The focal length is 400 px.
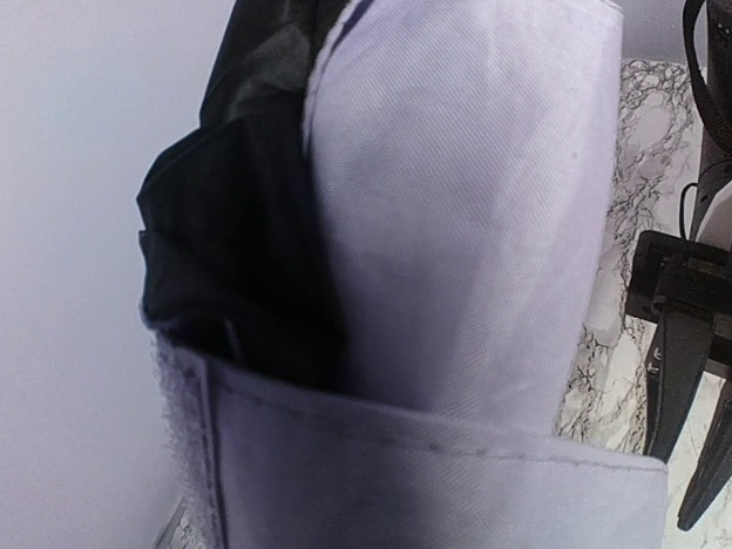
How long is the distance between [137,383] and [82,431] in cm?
10.8

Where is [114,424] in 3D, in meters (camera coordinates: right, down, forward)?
(-0.340, 0.199, 0.434)

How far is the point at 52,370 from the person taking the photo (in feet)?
1.204

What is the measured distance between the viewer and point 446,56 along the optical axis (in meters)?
0.046

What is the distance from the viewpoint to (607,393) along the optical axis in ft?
0.938

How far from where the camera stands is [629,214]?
34.6cm

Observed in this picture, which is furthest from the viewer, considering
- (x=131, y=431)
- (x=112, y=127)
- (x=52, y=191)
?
(x=131, y=431)

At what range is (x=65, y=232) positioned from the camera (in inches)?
13.91

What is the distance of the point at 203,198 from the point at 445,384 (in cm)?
4.1

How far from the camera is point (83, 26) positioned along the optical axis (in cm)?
29.8

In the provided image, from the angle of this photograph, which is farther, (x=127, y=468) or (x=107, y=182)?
(x=127, y=468)

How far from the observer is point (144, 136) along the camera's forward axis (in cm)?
38.9

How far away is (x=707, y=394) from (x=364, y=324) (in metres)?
0.346

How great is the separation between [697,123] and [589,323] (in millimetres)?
293

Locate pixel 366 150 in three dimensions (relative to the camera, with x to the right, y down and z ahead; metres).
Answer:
(0.000, -0.016, 0.049)

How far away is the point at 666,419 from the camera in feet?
0.328

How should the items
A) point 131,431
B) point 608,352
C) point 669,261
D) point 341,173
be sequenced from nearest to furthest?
point 341,173 < point 669,261 < point 608,352 < point 131,431

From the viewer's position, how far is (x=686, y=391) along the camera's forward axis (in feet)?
0.326

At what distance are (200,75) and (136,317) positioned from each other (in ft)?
1.003

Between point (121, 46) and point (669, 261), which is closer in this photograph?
point (669, 261)

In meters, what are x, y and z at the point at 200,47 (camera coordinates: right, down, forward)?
(-0.202, -0.275, 0.398)

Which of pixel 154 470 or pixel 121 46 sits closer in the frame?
pixel 121 46

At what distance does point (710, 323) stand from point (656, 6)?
1.854ft
